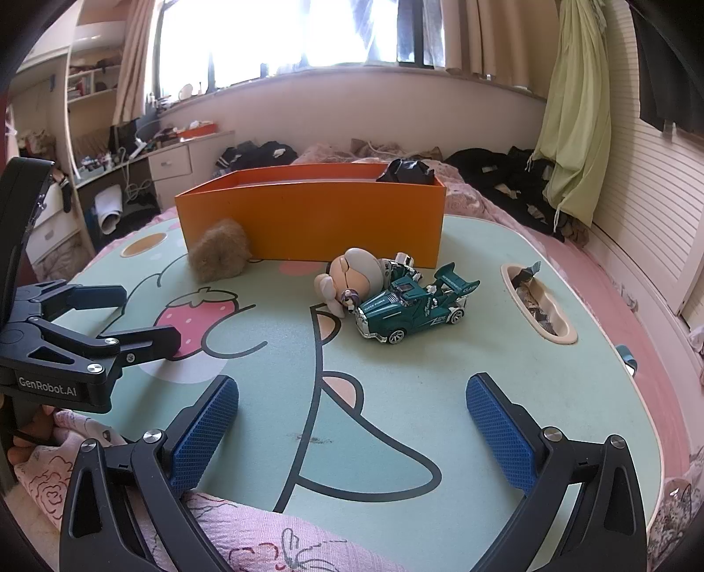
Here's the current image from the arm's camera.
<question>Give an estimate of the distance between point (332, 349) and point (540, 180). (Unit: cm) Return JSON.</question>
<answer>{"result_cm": 125.2}</answer>
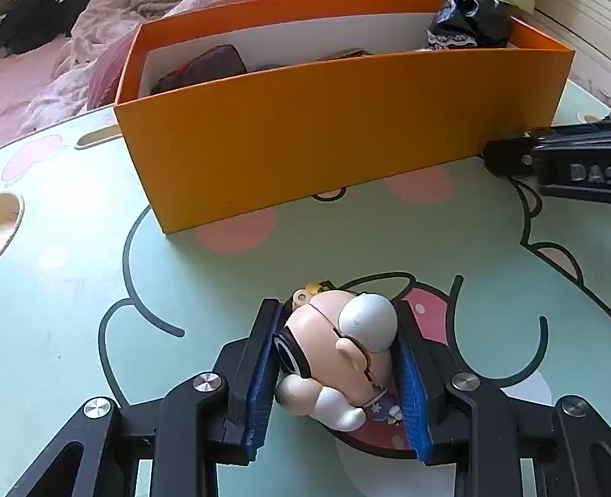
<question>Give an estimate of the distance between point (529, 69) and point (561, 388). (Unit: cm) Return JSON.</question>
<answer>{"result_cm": 15.9}</answer>
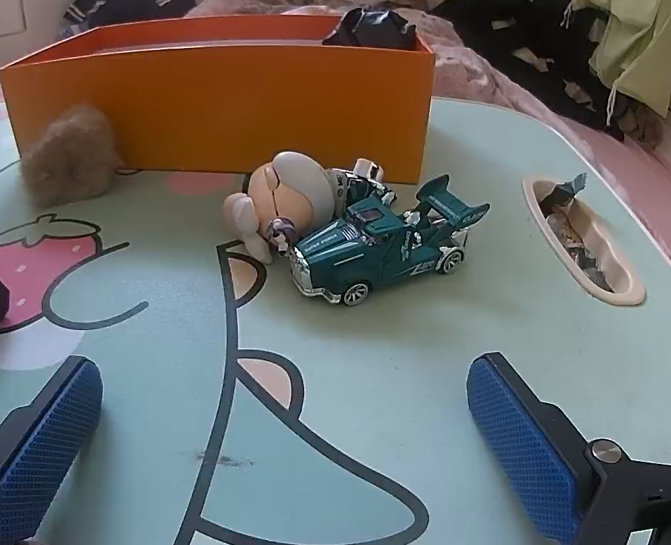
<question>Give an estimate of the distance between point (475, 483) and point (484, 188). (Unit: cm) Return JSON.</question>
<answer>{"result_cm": 16.0}</answer>
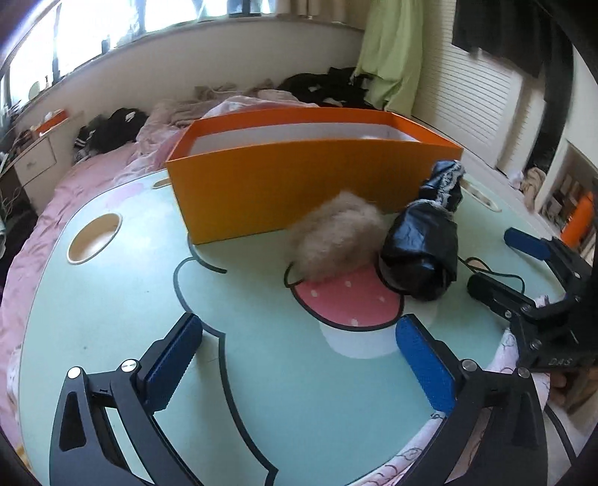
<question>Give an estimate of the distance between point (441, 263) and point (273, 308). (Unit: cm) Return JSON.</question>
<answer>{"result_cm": 9.8}</answer>
